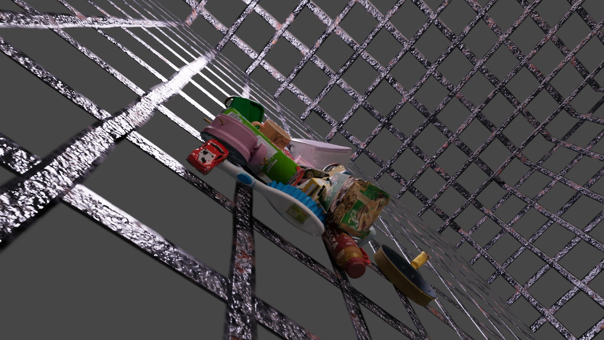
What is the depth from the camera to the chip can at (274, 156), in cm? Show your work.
Edge pixels: (223, 110), (300, 179)
Real size across the line of sight: about 24.2 cm
Apparent size = sqrt((300 - 223)^2 + (179 - 110)^2) = 103 px
Focal length: about 430 px
Distance from the camera = focal length * real size / apparent size = 430 * 24.2 / 103 = 101.0 cm
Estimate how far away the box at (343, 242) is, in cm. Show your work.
Edge pixels: (325, 227), (370, 263)
Real size across the line of sight: about 14.3 cm
Apparent size = sqrt((370 - 325)^2 + (263 - 227)^2) = 58 px
Distance from the camera = focal length * real size / apparent size = 430 * 14.3 / 58 = 106.0 cm
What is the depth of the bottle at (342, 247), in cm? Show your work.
Edge pixels: (326, 225), (363, 274)
Real size across the line of sight: about 13.3 cm
Apparent size = sqrt((363 - 326)^2 + (274 - 225)^2) = 61 px
Distance from the camera = focal length * real size / apparent size = 430 * 13.3 / 61 = 93.8 cm
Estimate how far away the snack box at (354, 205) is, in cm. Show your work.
Edge pixels: (326, 186), (376, 219)
Real size across the line of sight: about 13.5 cm
Apparent size = sqrt((376 - 326)^2 + (219 - 186)^2) = 60 px
Distance from the camera = focal length * real size / apparent size = 430 * 13.5 / 60 = 96.8 cm
